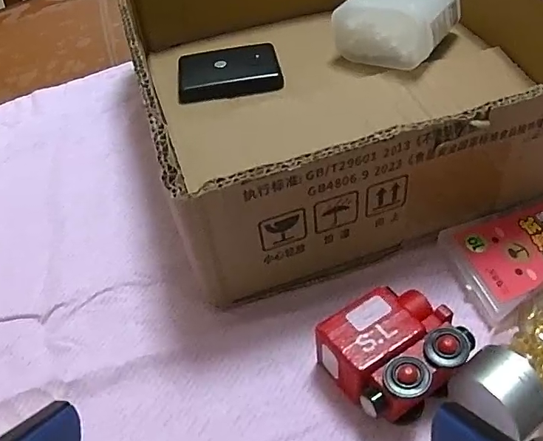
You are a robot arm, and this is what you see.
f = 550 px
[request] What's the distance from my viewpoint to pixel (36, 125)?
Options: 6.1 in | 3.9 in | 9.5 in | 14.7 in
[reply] 14.7 in
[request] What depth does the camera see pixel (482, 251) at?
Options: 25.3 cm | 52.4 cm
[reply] 25.3 cm
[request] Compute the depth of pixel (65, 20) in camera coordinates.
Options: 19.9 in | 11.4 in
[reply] 19.9 in
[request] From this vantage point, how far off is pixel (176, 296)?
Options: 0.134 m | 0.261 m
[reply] 0.261 m
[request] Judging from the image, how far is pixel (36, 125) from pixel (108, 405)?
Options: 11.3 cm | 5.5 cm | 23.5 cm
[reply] 23.5 cm
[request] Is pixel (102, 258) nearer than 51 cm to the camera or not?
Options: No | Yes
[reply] Yes
